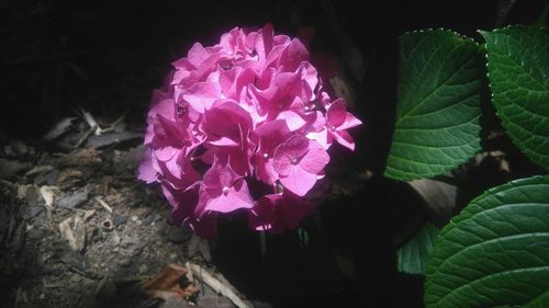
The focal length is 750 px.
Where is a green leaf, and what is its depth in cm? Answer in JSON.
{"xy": [435, 104], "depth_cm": 49.7}
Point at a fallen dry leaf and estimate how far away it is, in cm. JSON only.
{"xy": [169, 284], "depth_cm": 57.8}
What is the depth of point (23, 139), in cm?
63.9
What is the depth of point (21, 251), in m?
0.58
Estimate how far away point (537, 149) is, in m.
0.45
